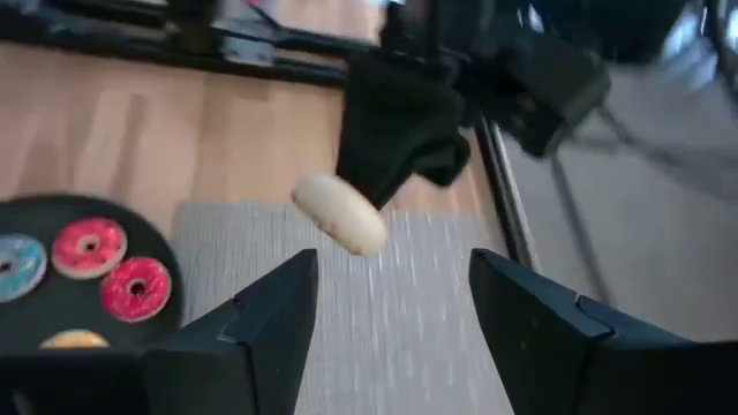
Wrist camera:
### Want the blue donut at (21, 249) farther from the image centre? Push it from which side, left or right?
a. right b. left
a. right

### Sweeping upward from the bottom border of the picture, would the small white donut at (326, 197) be reached after the red donut at (136, 284)?
a. yes b. no
a. yes

### To shrink the gap between the small white donut at (326, 197) and the red donut at (136, 284), which way in the picture should the small white donut at (326, 197) be slid, left or right?
a. left b. right
a. left

### If a robot misplaced the blue donut at (21, 249) onto the small white donut at (326, 197)'s location, which direction in the image fixes it, right or left?
a. right b. left
b. left

### If pixel size alone were used to judge real size, would that method underestimate or overestimate the small white donut at (326, 197) relative to the red donut at (136, 284)?
a. overestimate b. underestimate
a. overestimate

### On a round trip from its current spot to the red donut at (136, 284) and back, does the gripper's outbound leg head left in the camera view?
a. no b. yes
b. yes

